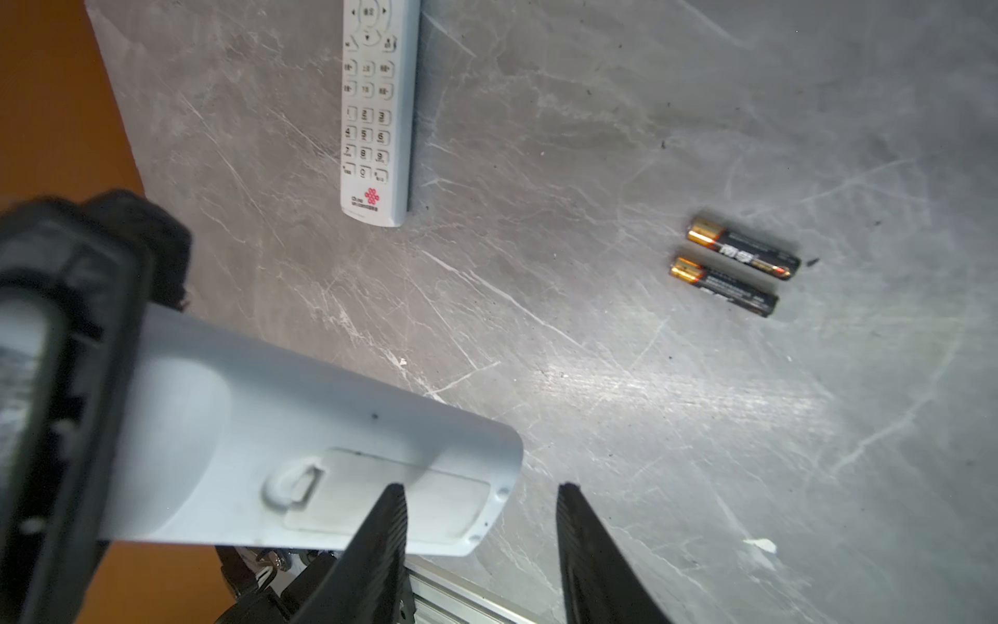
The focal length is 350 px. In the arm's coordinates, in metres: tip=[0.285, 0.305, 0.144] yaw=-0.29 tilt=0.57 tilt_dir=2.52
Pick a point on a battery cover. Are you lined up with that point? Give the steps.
Battery cover: at (437, 504)
Going straight down, the gripper lands at: (599, 337)
Gap right in the image ≈ -0.019 m
Gap up in the image ≈ -0.013 m
Image right, in the arm's axes = (cos(yaw), sin(yaw)) = (cos(-0.29), sin(-0.29)) = (0.958, -0.286)
Image up, in the arm's axes = (-sin(yaw), cos(yaw)) = (0.286, 0.958)
Move = gap right * image right + gap up * image up = -0.019 * (0.958, -0.286) + (-0.013) * (0.286, 0.958) = (-0.022, -0.007) m
Goal = tip + move = (0.285, 0.305) + (-0.022, -0.007) = (0.263, 0.298) m
Length of the move = sqrt((-0.022)^2 + (-0.007)^2) = 0.023 m
Lined up (within 0.02 m)? 0.023 >= 0.02, so no
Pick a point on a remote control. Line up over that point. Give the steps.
Remote control: at (324, 421)
Going straight down, the gripper lands at: (599, 337)
Gap right in the image ≈ -0.034 m
Gap up in the image ≈ 0.023 m (measured parallel to the ground, though from here the point appears below the landing spot)
Image right, in the arm's axes = (cos(yaw), sin(yaw)) = (cos(-0.29), sin(-0.29)) = (0.958, -0.286)
Image up, in the arm's axes = (-sin(yaw), cos(yaw)) = (0.286, 0.958)
Move = gap right * image right + gap up * image up = -0.034 * (0.958, -0.286) + 0.023 * (0.286, 0.958) = (-0.026, 0.032) m
Goal = tip + move = (0.285, 0.305) + (-0.026, 0.032) = (0.259, 0.337) m
Length of the move = sqrt((-0.026)^2 + 0.032^2) = 0.041 m
Lined up already (within 0.02 m)? 0.041 >= 0.02, so no
